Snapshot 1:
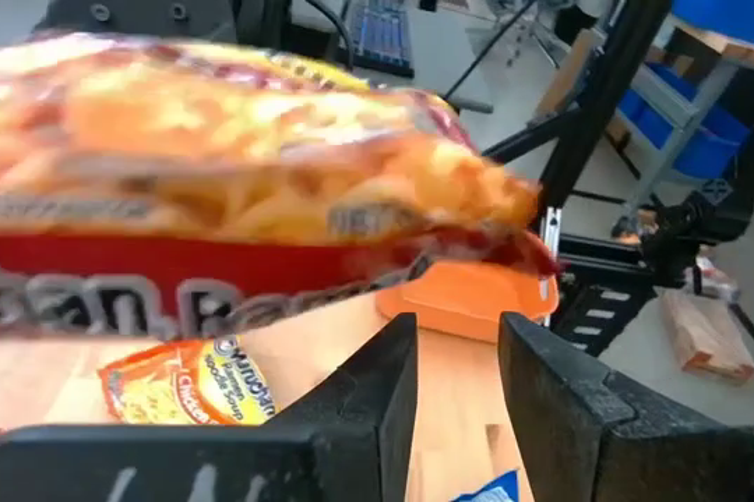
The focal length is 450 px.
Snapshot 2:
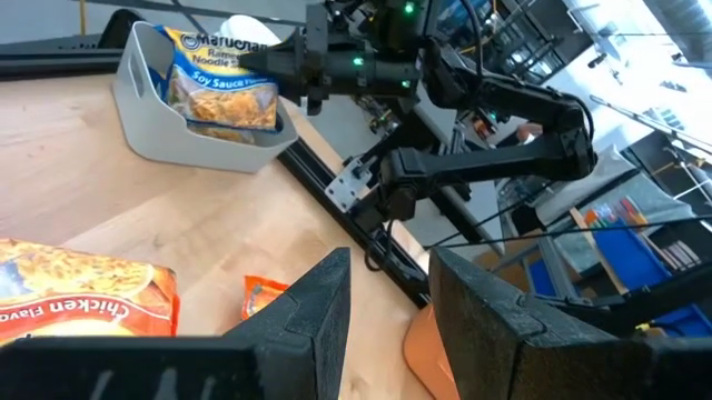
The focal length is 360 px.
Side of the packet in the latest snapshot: left.
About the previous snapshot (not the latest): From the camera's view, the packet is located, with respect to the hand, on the left.
